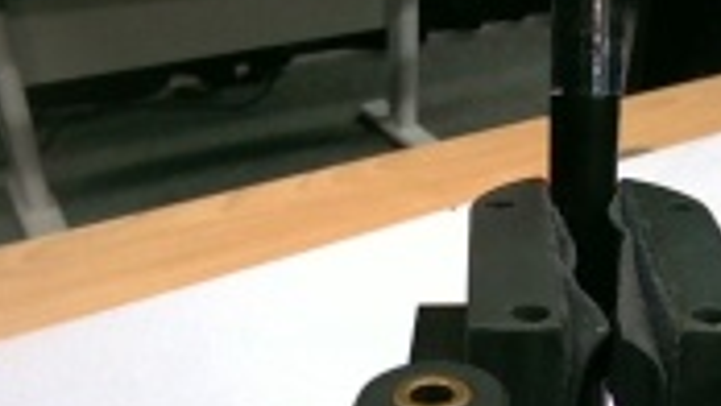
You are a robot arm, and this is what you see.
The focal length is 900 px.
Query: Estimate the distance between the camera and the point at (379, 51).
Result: Approx. 2.60 m.
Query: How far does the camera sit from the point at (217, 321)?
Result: Approx. 0.35 m.
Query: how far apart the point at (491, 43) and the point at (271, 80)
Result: Approx. 0.68 m.
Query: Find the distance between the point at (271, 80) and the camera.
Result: Approx. 2.43 m.
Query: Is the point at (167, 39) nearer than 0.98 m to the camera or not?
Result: No.
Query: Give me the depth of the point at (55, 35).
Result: Approx. 1.73 m.
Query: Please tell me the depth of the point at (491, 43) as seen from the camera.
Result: Approx. 2.69 m.
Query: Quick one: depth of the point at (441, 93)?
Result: Approx. 2.33 m.
